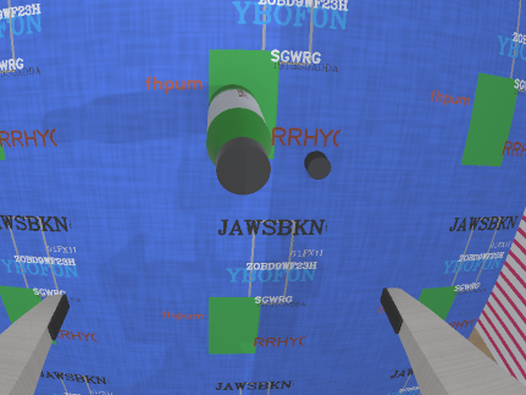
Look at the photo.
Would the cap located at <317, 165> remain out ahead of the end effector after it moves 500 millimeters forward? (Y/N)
N.
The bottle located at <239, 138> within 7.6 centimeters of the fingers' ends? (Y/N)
N.
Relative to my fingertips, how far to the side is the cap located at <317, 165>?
That's 3.4 inches to the right.
